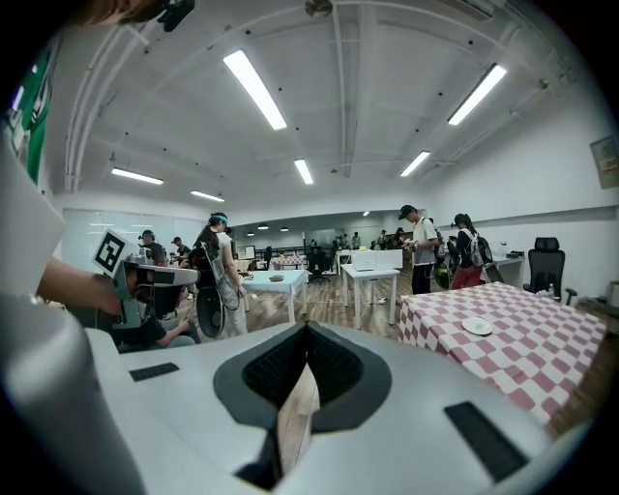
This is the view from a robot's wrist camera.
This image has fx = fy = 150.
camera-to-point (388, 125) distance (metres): 2.14
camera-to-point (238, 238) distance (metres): 6.10
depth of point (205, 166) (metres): 3.25
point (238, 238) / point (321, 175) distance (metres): 4.38
